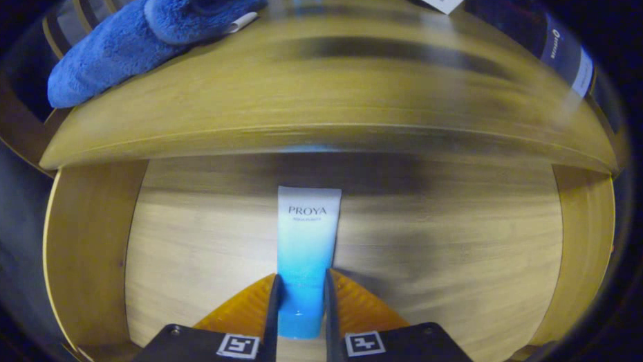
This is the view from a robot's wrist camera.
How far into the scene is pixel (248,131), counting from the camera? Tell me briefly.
The scene depth at pixel (248,131) is 6.2 cm.
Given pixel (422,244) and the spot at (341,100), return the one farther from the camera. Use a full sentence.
Of pixel (422,244) and the spot at (341,100), the more remote from the camera is pixel (422,244).
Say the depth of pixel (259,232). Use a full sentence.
From the look of it, pixel (259,232) is 17.4 cm from the camera.
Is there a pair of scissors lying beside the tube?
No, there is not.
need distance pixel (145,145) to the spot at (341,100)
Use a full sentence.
The actual distance between pixel (145,145) and the spot at (341,100) is close to 7.3 cm.
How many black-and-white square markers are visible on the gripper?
Two markers
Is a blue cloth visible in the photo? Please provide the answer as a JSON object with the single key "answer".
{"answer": "yes"}
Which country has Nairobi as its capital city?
Nairobi is the capital city of Kenya.
